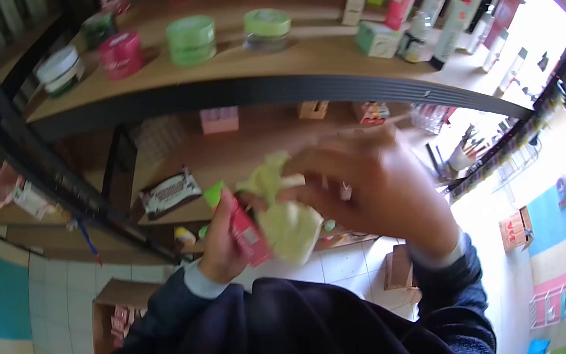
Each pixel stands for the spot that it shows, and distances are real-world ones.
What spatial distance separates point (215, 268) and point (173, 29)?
0.278m

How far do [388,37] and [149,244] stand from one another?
1.040m

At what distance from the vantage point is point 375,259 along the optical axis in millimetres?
1413

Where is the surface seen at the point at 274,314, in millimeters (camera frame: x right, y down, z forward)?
(-7, 160, 240)

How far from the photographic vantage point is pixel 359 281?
4.360 ft

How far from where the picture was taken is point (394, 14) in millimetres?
273

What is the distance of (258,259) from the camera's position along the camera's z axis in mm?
286

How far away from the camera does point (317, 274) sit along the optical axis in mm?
1289

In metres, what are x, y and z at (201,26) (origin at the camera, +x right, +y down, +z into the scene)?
(-0.082, -0.158, 0.200)

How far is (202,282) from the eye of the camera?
277mm

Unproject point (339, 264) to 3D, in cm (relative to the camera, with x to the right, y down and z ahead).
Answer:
(36.3, 54.3, 138.3)

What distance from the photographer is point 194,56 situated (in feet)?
0.693

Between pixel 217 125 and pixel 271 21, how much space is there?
0.480 metres

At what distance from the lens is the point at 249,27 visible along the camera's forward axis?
0.219 meters

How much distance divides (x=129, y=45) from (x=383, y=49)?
1.007 feet

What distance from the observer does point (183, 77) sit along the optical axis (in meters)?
0.210
